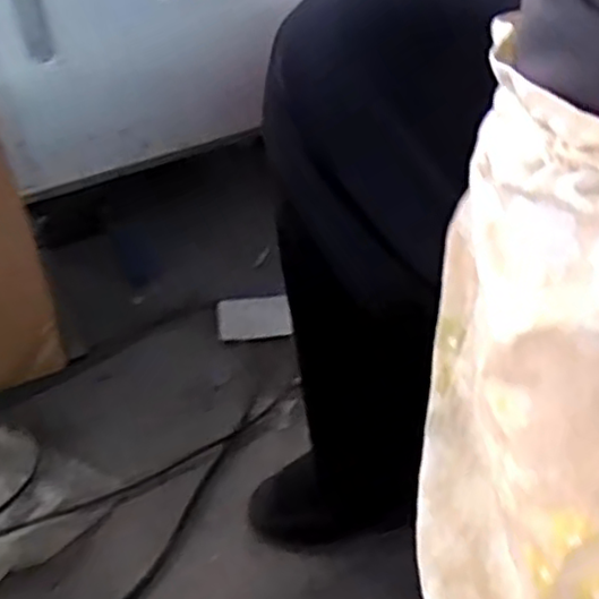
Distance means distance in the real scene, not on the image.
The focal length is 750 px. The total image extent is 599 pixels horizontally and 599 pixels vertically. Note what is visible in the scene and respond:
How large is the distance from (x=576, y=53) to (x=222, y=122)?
82.8 centimetres

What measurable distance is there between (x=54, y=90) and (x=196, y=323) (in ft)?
1.003

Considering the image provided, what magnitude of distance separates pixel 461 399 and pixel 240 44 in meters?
0.707

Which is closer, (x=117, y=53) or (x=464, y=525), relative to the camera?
(x=464, y=525)

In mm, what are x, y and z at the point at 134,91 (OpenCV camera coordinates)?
(-198, -252, 922)

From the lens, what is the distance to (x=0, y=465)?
29.30 inches

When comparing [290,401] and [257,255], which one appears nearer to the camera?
[290,401]

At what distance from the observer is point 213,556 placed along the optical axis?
675mm

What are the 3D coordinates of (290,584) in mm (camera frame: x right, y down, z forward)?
(-7, 247, 653)

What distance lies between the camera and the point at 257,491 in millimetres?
697

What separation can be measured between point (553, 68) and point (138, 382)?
0.685 meters

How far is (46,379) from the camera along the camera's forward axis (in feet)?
2.760

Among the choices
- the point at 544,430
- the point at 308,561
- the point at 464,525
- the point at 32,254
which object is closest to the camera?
the point at 544,430

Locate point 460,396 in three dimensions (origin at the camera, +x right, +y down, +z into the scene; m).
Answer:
(0.073, 0.044, 0.337)

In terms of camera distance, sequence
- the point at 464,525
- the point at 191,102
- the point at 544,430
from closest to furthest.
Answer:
the point at 544,430
the point at 464,525
the point at 191,102

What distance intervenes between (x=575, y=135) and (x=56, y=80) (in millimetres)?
753

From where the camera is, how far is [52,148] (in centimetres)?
89.9

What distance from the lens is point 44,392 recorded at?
2.732ft

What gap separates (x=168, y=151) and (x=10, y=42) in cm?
26.1

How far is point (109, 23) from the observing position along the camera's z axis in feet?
2.767

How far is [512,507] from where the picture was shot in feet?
0.918

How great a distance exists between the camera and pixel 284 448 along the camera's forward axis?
76.0 centimetres

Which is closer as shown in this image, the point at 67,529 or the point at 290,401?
the point at 67,529
